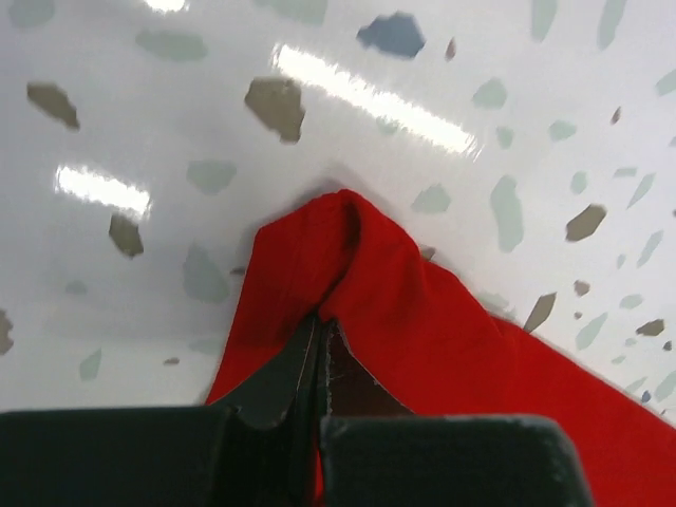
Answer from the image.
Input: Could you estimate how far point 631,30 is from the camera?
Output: Looks like 5.3 inches.
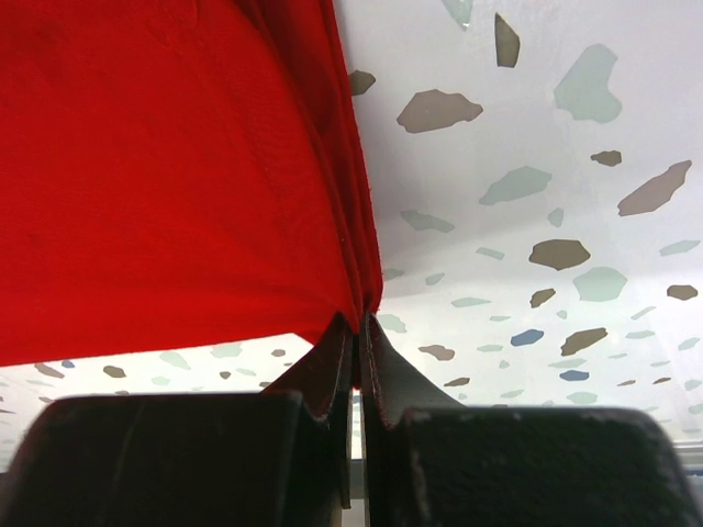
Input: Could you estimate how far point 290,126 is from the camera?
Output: Looks like 4.5 inches.
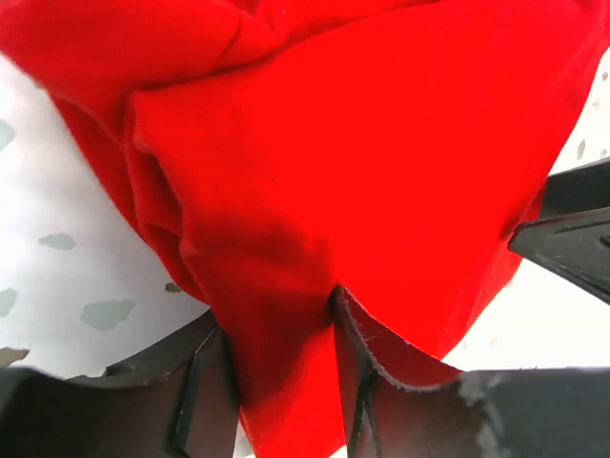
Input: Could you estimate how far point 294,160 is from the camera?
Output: Looks like 4.6 inches.
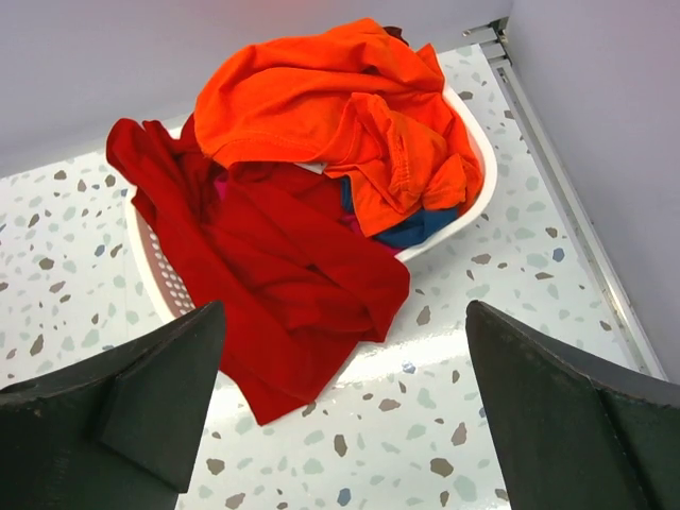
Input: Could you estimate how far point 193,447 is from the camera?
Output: Looks like 4.7 inches.
